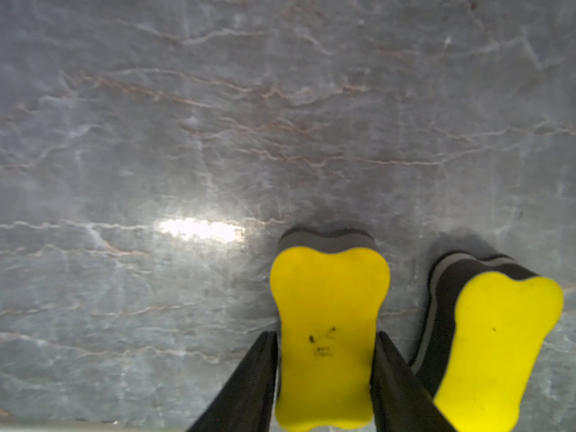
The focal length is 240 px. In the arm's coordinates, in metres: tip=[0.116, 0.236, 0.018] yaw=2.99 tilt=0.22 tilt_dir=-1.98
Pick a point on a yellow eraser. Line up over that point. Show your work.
Yellow eraser: pixel (329, 299)
Going straight down, the gripper lands at: (322, 348)
Error right in the picture ~ 0.002 m
Error up in the picture ~ 0.027 m
Picture right, in the arm's axes = (cos(yaw), sin(yaw)) = (cos(2.99), sin(2.99)) = (-0.989, 0.151)
Picture up, in the arm's axes = (-sin(yaw), cos(yaw)) = (-0.151, -0.989)
Move = error right * picture right + error up * picture up = 0.002 * (-0.989, 0.151) + 0.027 * (-0.151, -0.989) = (-0.006, -0.026) m
Target = tip + move = (0.116, 0.236) + (-0.006, -0.026) = (0.110, 0.210) m
Distance to move = sqrt((-0.006)**2 + (-0.026)**2) = 0.027 m
Already lined up (within 0.02 m)? 0.027 >= 0.02, so no
